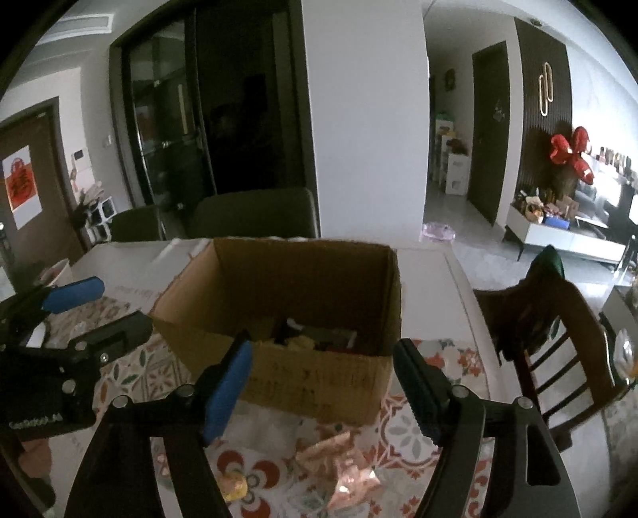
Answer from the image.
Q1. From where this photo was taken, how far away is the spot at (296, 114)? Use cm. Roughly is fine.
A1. 117 cm

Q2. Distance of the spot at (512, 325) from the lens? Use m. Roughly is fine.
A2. 0.44 m

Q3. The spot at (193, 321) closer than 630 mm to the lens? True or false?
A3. true

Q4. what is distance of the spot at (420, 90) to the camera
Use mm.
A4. 884 mm

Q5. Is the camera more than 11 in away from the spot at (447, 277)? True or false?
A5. true

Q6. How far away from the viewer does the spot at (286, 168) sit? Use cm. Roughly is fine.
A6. 141 cm

